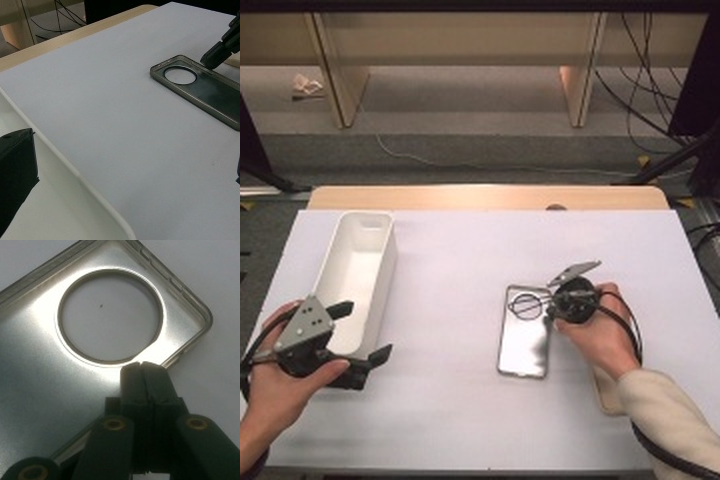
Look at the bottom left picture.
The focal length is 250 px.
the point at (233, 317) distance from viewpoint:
13.9 centimeters
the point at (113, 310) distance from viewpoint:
13.7 centimeters
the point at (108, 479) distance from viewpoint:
4.9 centimeters
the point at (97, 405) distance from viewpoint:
12.0 centimeters
